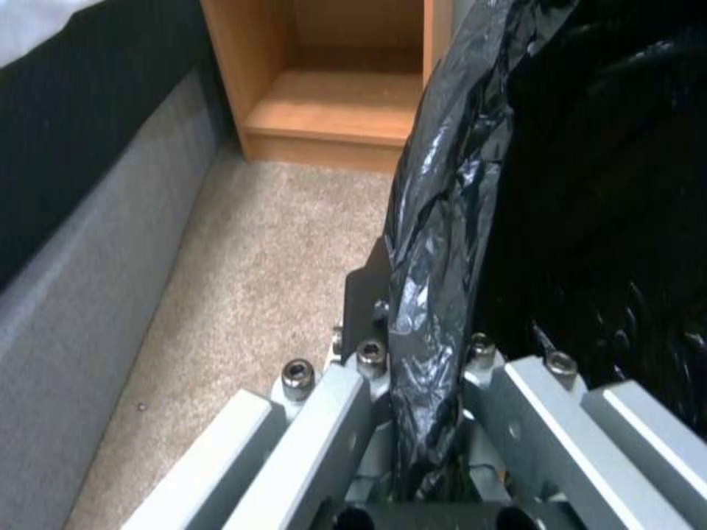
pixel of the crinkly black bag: (441, 242)
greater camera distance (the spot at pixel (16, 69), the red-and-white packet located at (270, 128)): not in the image
